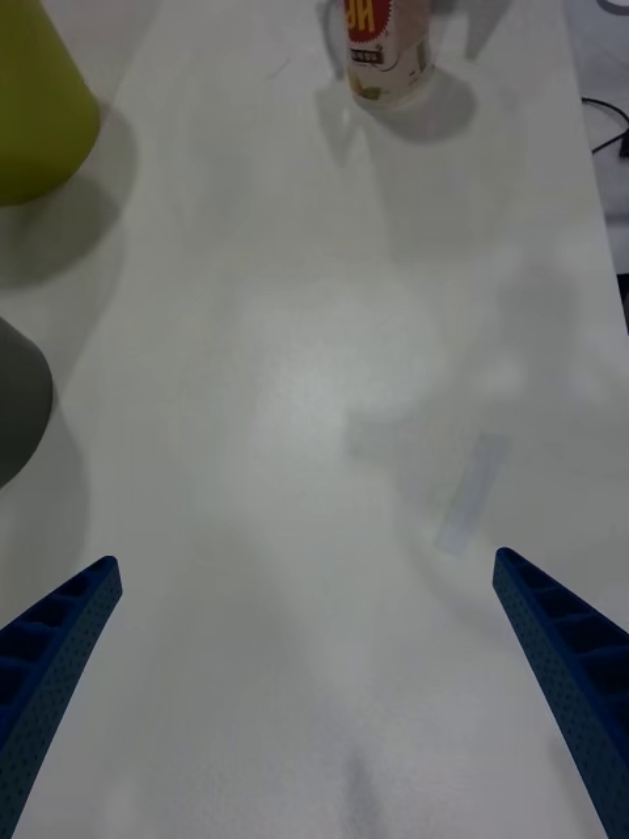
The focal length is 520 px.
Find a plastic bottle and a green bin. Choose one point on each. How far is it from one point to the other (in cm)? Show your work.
Plastic bottle: pixel (384, 49), depth ≈ 37.1 cm
Green bin: pixel (38, 105), depth ≈ 43.0 cm
Offset across the image ≈ 28.3 cm
Depth offset = 43.0 - 37.1 = 5.9 cm
Total distance = √(offset across the image² + depth offset²) = √(28.3² + 5.9²) = 28.9 cm
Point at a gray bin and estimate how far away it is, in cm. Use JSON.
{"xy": [20, 392], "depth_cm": 37.8}
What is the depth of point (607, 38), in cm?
141.2
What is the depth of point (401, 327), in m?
0.371
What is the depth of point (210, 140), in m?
0.466
